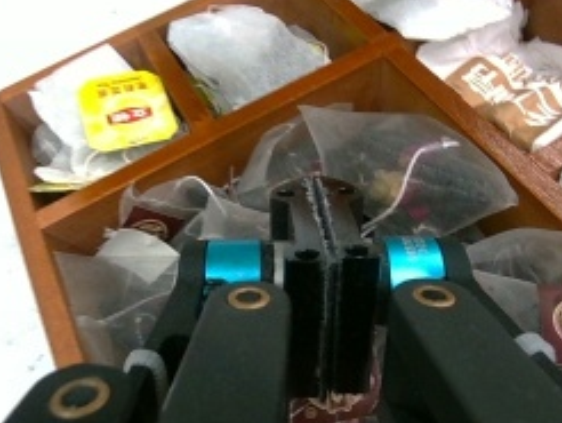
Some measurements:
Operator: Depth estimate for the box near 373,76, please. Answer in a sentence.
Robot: The distance between the lens and the box near 373,76 is 157 mm.
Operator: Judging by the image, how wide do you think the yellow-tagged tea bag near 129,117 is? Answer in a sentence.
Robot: The yellow-tagged tea bag near 129,117 measures 27 mm across.
